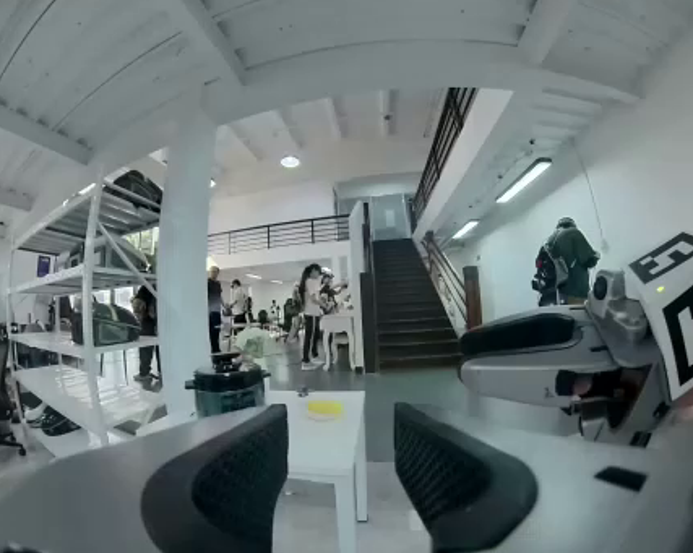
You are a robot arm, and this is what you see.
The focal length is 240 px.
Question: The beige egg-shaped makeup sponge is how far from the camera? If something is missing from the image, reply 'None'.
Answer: None

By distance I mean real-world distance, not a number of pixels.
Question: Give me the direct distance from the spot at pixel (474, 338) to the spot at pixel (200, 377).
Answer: Just about 82.7 centimetres.

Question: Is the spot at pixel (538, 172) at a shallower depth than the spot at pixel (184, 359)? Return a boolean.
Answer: False

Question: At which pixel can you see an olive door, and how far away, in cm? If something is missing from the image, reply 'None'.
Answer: None

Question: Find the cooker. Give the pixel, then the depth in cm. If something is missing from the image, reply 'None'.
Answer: (226, 388), 68.9 centimetres

